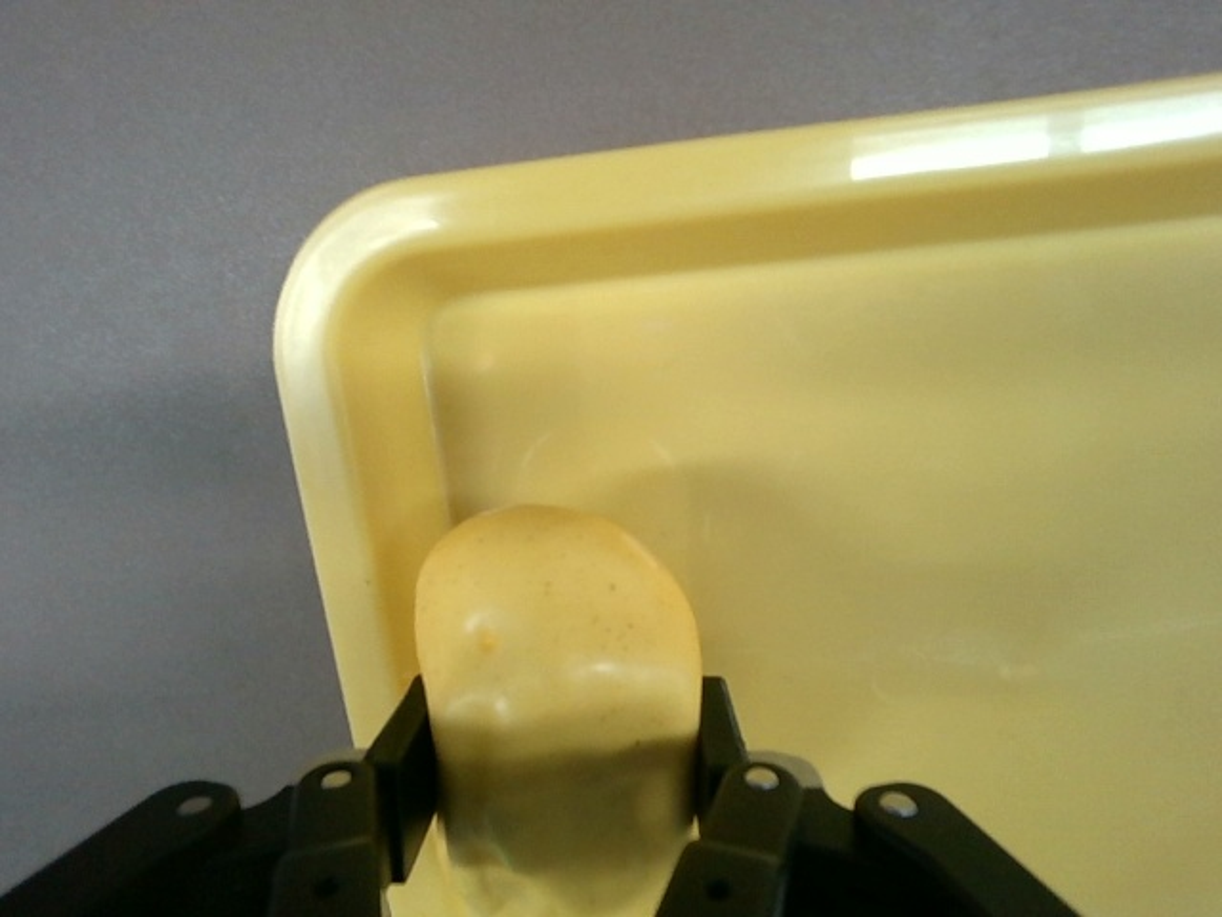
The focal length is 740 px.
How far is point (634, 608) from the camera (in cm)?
12.7
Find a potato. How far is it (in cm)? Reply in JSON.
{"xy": [558, 698], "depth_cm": 11.8}
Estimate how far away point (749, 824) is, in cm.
10.4
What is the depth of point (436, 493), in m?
0.20
